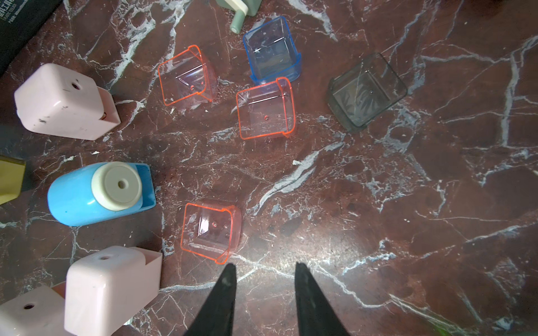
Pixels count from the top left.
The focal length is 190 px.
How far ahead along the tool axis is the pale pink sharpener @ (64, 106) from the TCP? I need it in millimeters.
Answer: Approx. 148mm.
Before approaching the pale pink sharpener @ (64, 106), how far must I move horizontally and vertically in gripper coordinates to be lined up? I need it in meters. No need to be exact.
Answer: The gripper should go 0.22m left and 0.05m up.
